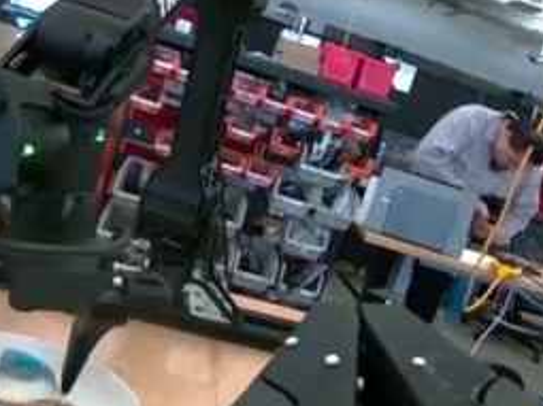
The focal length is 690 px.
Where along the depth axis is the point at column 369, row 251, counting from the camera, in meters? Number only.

2.521

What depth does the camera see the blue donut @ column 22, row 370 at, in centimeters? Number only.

52.4

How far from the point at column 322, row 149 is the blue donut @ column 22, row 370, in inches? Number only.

72.4

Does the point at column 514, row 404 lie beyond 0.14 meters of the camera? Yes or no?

no

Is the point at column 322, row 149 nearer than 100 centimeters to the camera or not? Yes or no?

no

